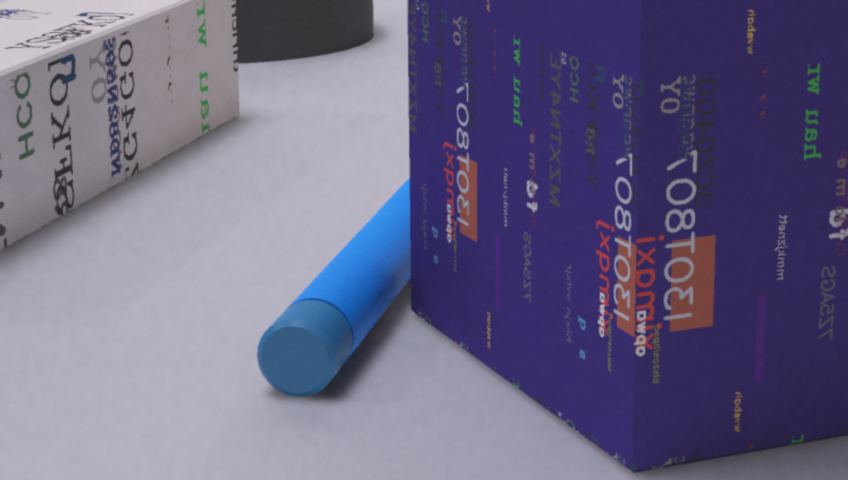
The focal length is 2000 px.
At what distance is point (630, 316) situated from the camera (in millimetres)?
305

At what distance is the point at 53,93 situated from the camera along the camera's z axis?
1.492 feet

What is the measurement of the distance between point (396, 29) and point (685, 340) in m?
0.415

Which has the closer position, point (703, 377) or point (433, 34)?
point (703, 377)

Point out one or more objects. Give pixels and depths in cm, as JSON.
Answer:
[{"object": "marker", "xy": [340, 304], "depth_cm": 35.5}]

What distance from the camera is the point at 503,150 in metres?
0.341

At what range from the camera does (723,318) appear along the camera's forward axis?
1.016 ft

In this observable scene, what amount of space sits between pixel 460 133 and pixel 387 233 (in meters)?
0.045

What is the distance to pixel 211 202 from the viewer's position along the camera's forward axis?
476 millimetres

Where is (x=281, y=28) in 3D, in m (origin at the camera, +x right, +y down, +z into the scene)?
(-0.046, -0.069, 0.650)

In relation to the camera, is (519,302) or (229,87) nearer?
(519,302)

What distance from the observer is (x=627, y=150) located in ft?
0.982

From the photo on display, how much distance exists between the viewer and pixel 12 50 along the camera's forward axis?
45.5 centimetres

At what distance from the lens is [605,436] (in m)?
0.317

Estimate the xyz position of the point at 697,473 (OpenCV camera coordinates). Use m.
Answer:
(0.043, 0.036, 0.311)

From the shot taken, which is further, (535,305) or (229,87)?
(229,87)

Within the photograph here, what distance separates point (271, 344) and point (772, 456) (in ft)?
0.286

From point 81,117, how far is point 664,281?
20.6 cm
